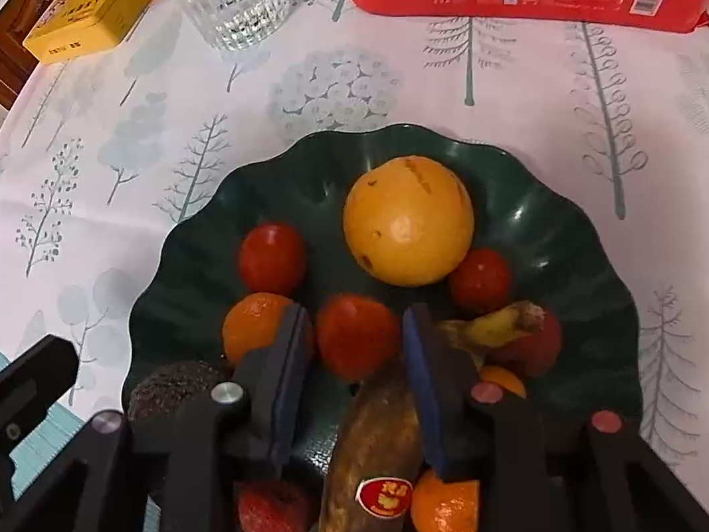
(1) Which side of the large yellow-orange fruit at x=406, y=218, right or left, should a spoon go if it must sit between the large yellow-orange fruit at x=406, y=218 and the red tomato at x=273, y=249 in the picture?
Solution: Left
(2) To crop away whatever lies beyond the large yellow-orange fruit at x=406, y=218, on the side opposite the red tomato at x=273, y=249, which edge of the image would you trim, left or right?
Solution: Right
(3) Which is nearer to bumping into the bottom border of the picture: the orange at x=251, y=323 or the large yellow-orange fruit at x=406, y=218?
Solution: The orange
